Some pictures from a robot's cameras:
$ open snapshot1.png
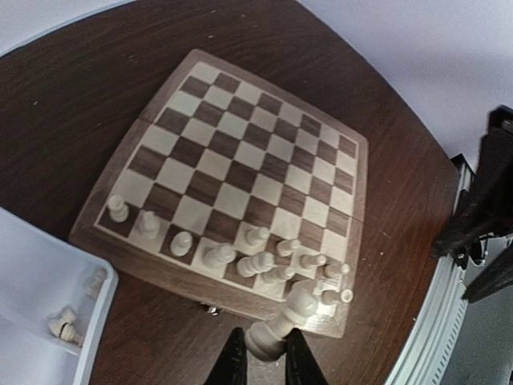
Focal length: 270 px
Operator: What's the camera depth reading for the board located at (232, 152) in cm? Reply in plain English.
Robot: About 28.4 centimeters from the camera.
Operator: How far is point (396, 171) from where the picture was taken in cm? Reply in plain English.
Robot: Its depth is about 42.9 centimeters.
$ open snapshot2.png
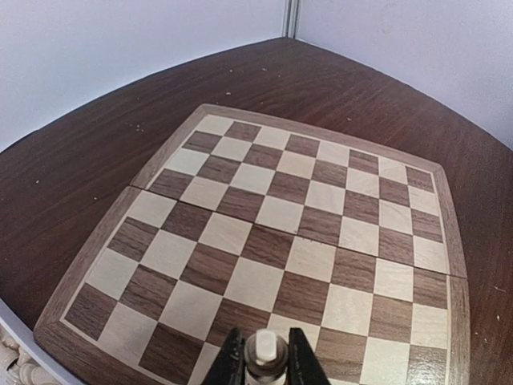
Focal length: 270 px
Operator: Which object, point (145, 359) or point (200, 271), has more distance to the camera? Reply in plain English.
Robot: Point (200, 271) lies farther out.
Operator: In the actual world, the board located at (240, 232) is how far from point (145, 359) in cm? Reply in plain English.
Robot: Best guess: 10.3 centimeters.
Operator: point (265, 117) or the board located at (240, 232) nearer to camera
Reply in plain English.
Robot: Should be the board located at (240, 232).
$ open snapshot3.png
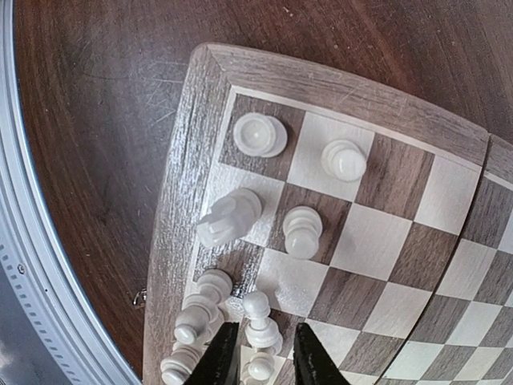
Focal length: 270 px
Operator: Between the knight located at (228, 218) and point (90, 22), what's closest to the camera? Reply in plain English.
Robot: Pretty sure it's the knight located at (228, 218).
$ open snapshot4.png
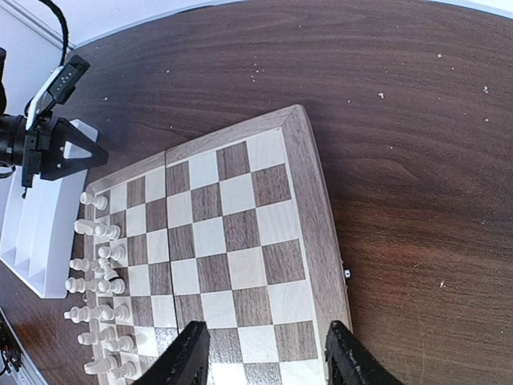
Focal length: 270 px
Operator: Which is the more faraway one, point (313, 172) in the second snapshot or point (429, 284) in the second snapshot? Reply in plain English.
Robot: Point (313, 172) in the second snapshot is more distant.
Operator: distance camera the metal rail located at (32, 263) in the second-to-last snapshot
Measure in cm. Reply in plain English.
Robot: Approximately 18.3 centimeters.
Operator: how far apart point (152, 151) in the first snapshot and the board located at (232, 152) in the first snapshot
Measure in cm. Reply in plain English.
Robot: I'd say 8.4 centimeters.
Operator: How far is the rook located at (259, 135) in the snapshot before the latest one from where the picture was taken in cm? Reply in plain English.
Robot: Close to 8.1 centimeters.
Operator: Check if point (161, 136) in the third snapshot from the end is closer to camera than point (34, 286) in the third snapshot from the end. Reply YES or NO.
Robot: NO
